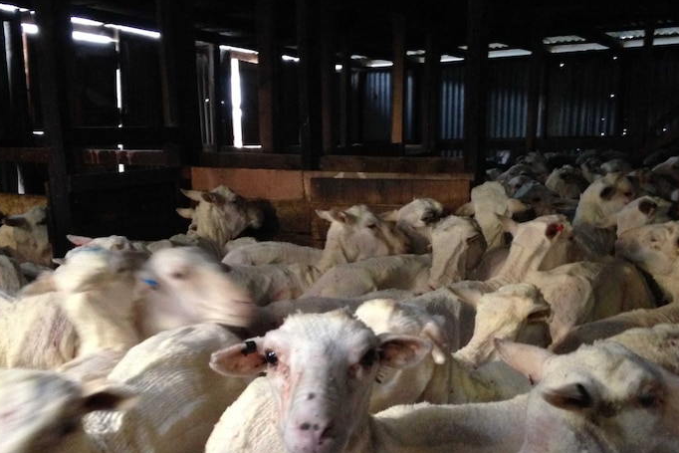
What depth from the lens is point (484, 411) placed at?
2499mm

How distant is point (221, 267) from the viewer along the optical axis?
3423 millimetres

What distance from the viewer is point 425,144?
1378 centimetres

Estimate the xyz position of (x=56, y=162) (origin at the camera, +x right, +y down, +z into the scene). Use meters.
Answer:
(-2.76, -0.62, 6.06)

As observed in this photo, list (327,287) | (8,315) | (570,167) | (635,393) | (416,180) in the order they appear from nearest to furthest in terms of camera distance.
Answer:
(635,393) → (8,315) → (327,287) → (416,180) → (570,167)

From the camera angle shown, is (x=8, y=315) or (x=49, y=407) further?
(x=8, y=315)

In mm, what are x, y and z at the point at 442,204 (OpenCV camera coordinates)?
(1030, -217, 6214)

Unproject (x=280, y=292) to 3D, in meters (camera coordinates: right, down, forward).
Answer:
(-0.51, 0.56, 5.29)

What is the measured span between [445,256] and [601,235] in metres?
1.77

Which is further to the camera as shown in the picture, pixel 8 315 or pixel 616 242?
pixel 616 242

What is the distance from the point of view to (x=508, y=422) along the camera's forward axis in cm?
245

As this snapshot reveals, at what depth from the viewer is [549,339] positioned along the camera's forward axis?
3705 mm

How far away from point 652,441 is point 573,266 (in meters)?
2.79

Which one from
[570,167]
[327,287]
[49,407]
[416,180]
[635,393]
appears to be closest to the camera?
[49,407]

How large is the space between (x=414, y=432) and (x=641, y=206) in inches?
182

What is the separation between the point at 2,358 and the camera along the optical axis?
333 cm

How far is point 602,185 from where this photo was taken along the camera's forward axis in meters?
6.90

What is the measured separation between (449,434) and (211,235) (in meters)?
5.13

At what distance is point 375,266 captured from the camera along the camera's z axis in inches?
212

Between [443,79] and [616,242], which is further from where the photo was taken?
[443,79]

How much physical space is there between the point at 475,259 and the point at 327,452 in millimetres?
3865

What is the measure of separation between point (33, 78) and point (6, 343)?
31.6ft

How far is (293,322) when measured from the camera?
2.09 metres
